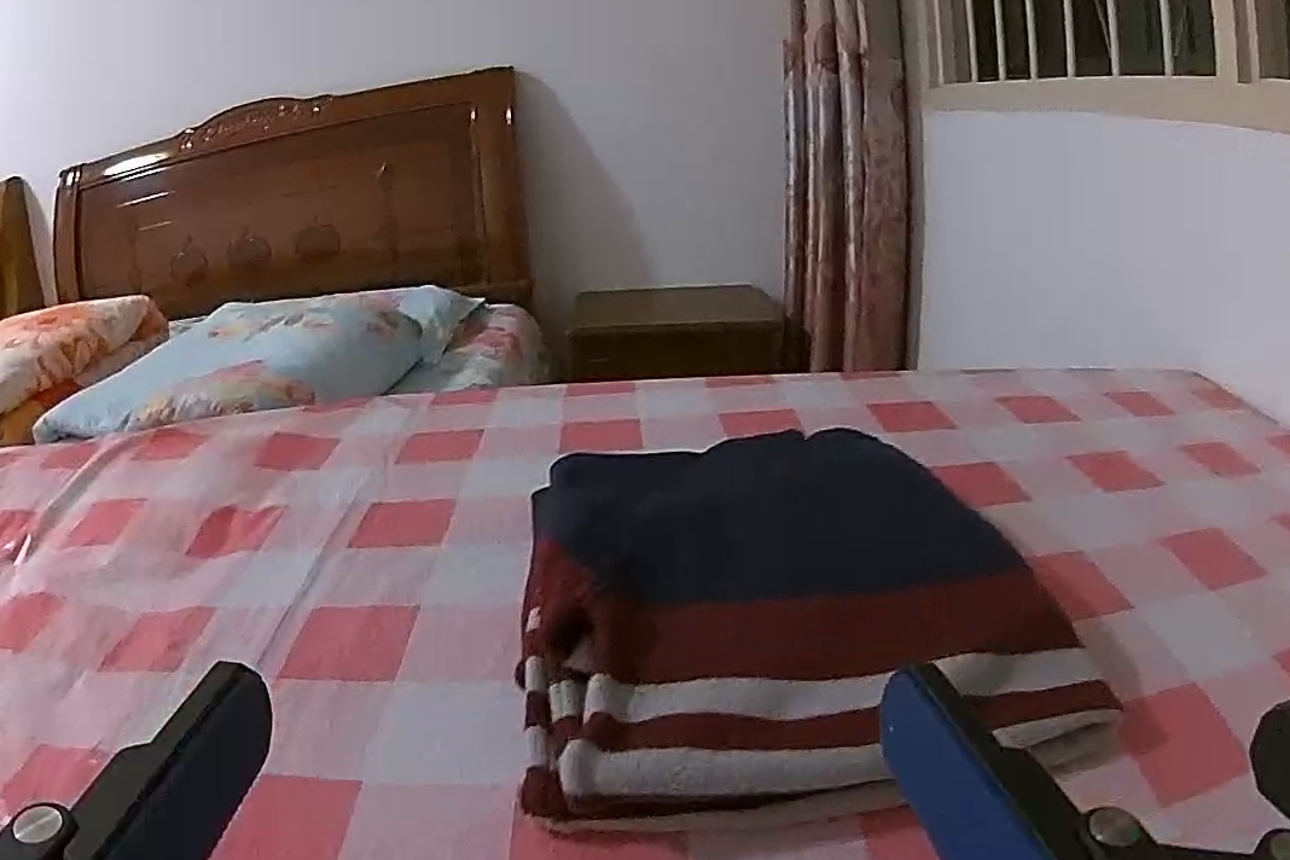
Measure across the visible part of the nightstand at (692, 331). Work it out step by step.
True size ≈ 48.9 cm
Edge pixels: (568, 337), (784, 327)
Size in the image = √((784 − 568)² + (337 − 327)²) = 216 px
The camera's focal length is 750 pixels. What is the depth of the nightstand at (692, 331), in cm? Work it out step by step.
Depth = focal length × true size / size in the image = 750 × 48.9 / 216 = 169.8 cm
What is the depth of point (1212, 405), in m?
0.471
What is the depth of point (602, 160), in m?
1.813
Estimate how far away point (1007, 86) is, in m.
0.910
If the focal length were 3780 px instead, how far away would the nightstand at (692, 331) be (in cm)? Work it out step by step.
Depth = focal length × true size / size in the image = 3780 × 48.9 / 216 = 855.8 cm
